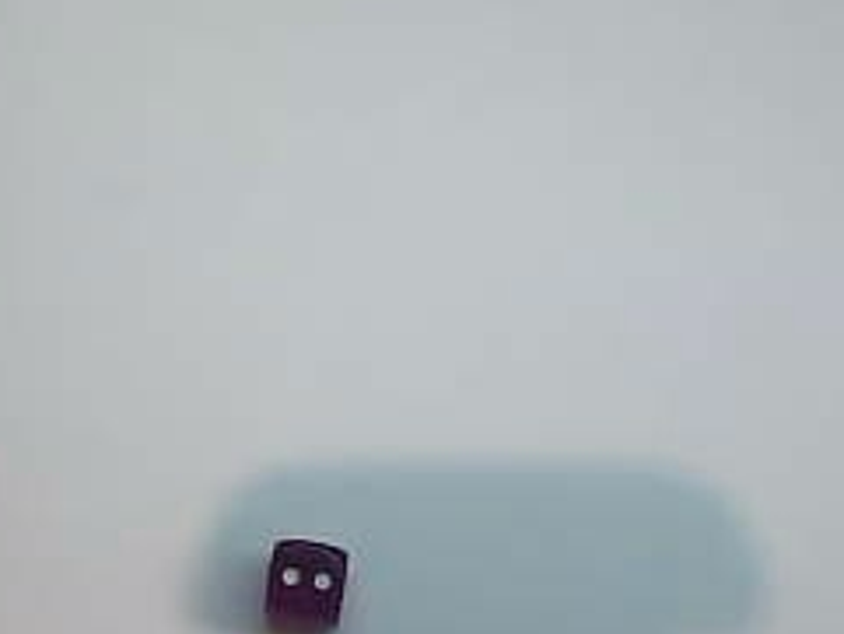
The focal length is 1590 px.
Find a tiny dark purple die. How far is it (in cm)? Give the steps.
Pixel: (309, 572)
Endpoints: (299, 627), (311, 540)
Size in the image = sqrt((311 - 299)^2 + (627 - 540)^2) = 88 px
Physical size: about 1.3 cm
Distance = focal length * physical size / size in the image = 1590 * 1.3 / 88 = 23.5 cm
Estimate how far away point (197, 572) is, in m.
0.26
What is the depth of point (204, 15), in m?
0.29
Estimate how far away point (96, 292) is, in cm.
27.1
